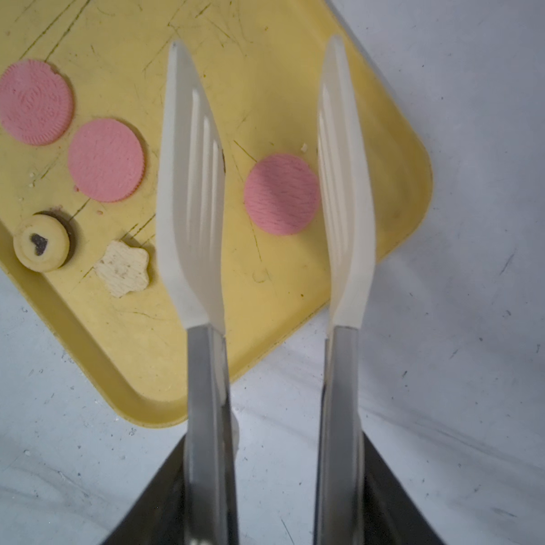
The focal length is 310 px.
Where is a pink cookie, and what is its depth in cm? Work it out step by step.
Location: (33, 93)
Edge pixels: (2, 74), (63, 132)
Size in pixels = √((63 - 2)² + (132 - 74)²) = 84 px
Physical size ≈ 4.5 cm
Depth = focal length × physical size / size in pixels = 310 × 4.5 / 84 = 16.6 cm
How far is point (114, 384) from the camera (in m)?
0.181
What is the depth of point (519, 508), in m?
0.190
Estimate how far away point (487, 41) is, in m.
0.169
